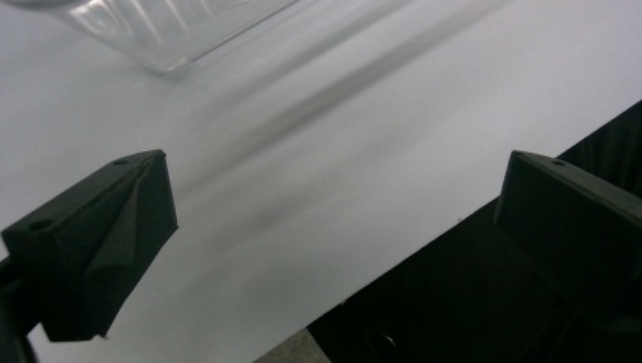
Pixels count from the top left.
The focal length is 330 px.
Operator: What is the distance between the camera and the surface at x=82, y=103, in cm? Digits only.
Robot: 11.7
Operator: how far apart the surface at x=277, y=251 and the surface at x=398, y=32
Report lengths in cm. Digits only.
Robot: 10.7
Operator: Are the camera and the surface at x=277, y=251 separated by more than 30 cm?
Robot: Nope
